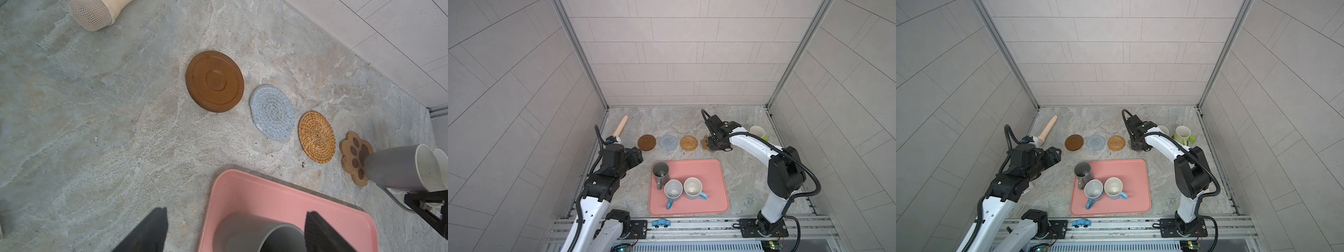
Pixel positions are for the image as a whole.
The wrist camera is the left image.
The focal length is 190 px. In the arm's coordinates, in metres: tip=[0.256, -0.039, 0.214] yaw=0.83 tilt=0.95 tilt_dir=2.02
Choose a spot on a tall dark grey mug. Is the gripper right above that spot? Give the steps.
Tall dark grey mug: pixel (256, 240)
Spot straight below the gripper: (169, 198)
Offset right in the image: about 0.073 m
Offset up in the image: about -0.034 m
Image right, in the arm's axes = (cos(yaw), sin(yaw)) = (cos(0.83), sin(0.83)) = (0.675, 0.738)
Image up, in the arm's axes = (-sin(yaw), cos(yaw)) = (-0.738, 0.675)
Move = offset right * image right + offset up * image up = 0.073 * (0.675, 0.738) + (-0.034) * (-0.738, 0.675) = (0.074, 0.031) m
Target = tip + move = (0.256, -0.039) + (0.074, 0.031) = (0.330, -0.008) m
Distance to move = sqrt(0.074^2 + 0.031^2) = 0.080 m
Lined up (within 0.02 m)? 0.080 >= 0.02, so no
